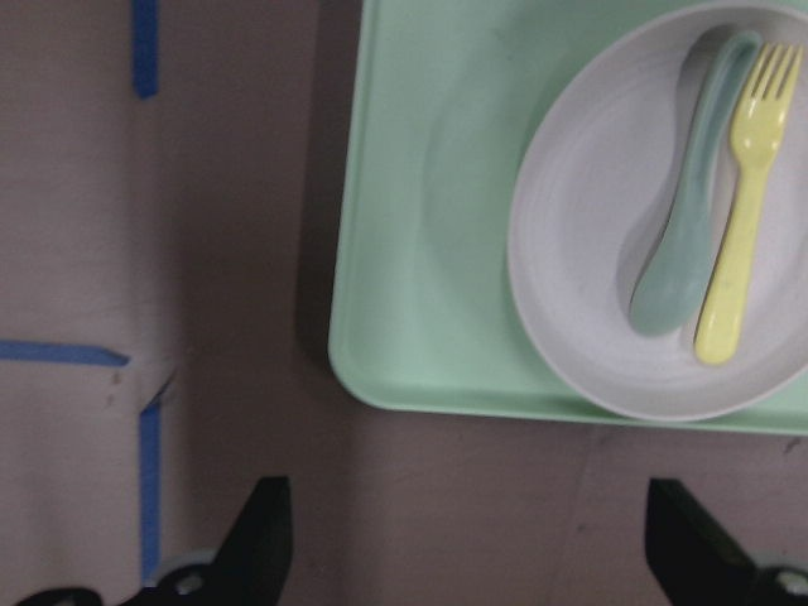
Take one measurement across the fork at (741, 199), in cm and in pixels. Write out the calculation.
Physical size: about 16.2 cm
Edges: (705, 362), (777, 44)
Apparent size = sqrt((777 - 705)^2 + (362 - 44)^2) = 326 px
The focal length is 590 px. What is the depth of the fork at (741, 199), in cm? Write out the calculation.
Depth = focal length * physical size / apparent size = 590 * 16.2 / 326 = 29.3 cm
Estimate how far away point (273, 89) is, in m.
0.263
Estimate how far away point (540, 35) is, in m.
0.273
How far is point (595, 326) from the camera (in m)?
0.321
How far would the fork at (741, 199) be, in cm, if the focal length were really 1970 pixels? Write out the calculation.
Depth = focal length * physical size / apparent size = 1970 * 16.2 / 326 = 97.9 cm
